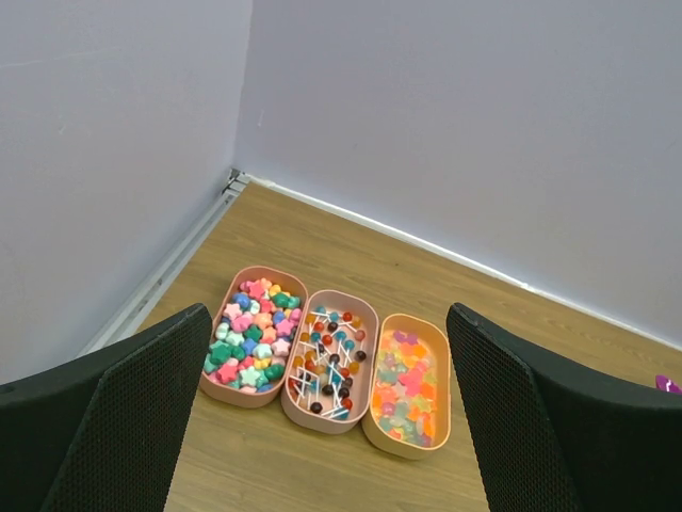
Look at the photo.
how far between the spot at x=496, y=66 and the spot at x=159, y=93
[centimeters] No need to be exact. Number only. 46
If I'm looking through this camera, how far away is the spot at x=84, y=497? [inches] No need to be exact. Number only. 3
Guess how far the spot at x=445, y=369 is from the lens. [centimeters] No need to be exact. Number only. 57
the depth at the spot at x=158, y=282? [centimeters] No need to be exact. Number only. 59
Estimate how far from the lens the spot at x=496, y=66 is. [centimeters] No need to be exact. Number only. 61
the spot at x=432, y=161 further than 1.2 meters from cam nope
